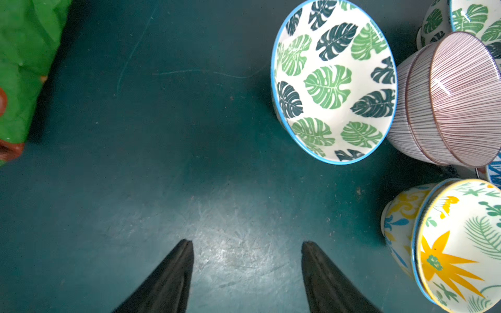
Question: In image terms, is the leaf bowl near [334, 77] left of the end effector?
A) Yes B) No
Answer: B

Question: How far is the pink-striped bowl near [453, 91] from where the fingertips are?
A) 112 millimetres B) 268 millimetres C) 415 millimetres D) 173 millimetres
Answer: B

Question: Is the leaf bowl near [334, 77] higher or lower than the gripper's aim point in the wrist camera, and by what distance?
A) 70 millimetres up B) 70 millimetres down
Answer: A

Question: What's the approach-axis offset to the yellow floral bowl near [442, 264] from the fingertips?
A) 61 millimetres B) 129 millimetres C) 274 millimetres D) 28 millimetres
Answer: A

Question: Advance the TCP 100 millimetres along its approach direction: would it remain short of the leaf bowl near [334, 77]?
A) No B) Yes
Answer: B

Question: How far is the yellow floral bowl near [442, 264] laterally from where the fingertips are?
A) 221 millimetres to the right B) 221 millimetres to the left
Answer: A

Question: Measure how far the yellow floral bowl near [442, 264] sits above or below the gripper's centerline in the wrist view.
A) 109 millimetres up B) 109 millimetres down
Answer: B

